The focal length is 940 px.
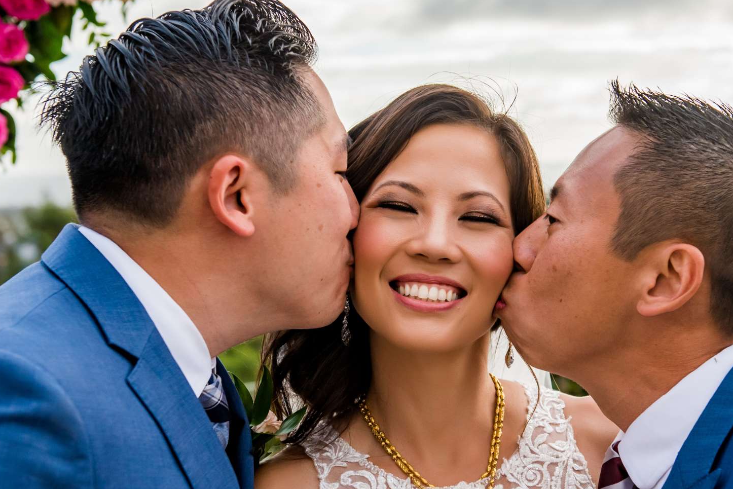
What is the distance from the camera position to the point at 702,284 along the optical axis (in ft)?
8.15

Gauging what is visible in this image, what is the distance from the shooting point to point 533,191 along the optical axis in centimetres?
313

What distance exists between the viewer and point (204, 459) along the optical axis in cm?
207

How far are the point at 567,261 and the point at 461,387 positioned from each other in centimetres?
65

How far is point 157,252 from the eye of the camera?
7.60ft

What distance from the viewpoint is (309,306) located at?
256 cm

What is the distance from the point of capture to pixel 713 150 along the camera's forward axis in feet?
8.43

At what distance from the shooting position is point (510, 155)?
3.08 metres

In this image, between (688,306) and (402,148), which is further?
(402,148)

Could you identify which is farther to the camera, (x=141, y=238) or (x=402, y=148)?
(x=402, y=148)

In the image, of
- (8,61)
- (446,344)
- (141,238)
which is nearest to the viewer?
(141,238)

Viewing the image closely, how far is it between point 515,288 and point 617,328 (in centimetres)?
38

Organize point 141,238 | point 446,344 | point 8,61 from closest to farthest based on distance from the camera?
point 141,238, point 446,344, point 8,61

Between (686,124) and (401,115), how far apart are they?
880mm

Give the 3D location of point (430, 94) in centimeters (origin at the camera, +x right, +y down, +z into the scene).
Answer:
(21, -48, 305)

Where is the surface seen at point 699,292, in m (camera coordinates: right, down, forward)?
(0.91, 0.13, 2.47)

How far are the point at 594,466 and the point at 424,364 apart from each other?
0.68 metres

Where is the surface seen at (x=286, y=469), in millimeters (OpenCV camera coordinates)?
(-250, 703, 2908)

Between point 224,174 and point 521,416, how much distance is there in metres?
1.46

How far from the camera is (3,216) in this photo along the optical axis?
2665 centimetres

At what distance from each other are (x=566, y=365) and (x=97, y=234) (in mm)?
1351

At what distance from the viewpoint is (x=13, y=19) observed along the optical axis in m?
3.43

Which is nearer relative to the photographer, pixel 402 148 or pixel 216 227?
pixel 216 227
